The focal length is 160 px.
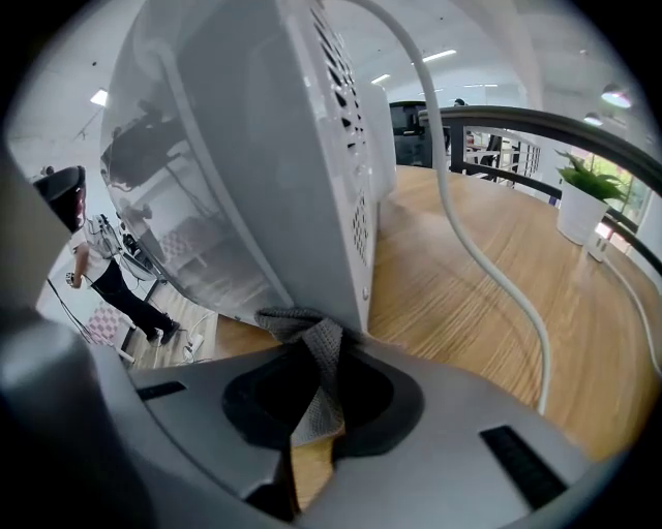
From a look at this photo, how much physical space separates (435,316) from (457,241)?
0.155 m

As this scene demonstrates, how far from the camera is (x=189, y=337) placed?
1.171 metres

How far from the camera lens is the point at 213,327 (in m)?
1.233

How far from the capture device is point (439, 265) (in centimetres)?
18.4

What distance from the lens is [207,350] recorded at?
3.416ft

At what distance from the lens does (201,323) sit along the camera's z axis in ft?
4.254

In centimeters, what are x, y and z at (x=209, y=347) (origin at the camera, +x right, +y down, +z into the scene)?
(-103.6, 73.1, 106.3)

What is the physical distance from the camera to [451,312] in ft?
0.431

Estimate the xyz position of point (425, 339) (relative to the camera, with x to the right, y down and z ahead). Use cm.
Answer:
(8.7, 6.9, 12.1)

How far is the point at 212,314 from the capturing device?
1366 mm

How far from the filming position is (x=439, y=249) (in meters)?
0.205

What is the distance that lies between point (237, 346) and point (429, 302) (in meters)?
0.222

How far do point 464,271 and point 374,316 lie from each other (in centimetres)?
13.5
